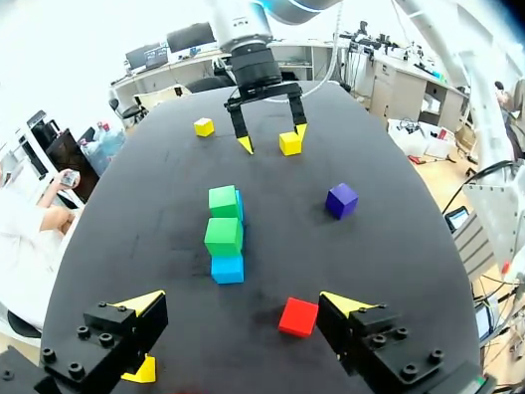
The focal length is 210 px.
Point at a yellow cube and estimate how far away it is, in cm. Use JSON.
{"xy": [289, 143], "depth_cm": 33.6}
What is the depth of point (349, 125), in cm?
40.1
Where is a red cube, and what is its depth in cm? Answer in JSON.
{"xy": [296, 320], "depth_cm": 16.8}
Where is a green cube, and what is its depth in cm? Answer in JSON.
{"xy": [224, 234], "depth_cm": 20.2}
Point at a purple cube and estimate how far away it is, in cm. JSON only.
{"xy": [341, 198], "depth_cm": 24.2}
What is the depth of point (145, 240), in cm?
28.7
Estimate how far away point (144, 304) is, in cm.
8.7
